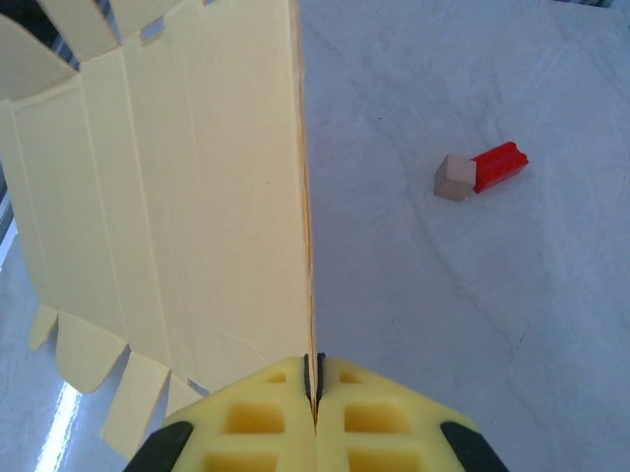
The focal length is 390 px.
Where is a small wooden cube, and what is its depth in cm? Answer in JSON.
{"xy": [456, 174], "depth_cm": 37.1}
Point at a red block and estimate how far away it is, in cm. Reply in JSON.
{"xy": [504, 161], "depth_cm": 39.5}
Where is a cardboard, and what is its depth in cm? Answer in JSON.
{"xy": [154, 161], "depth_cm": 16.7}
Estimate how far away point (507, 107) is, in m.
0.46
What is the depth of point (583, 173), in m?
0.43
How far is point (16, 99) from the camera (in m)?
0.23
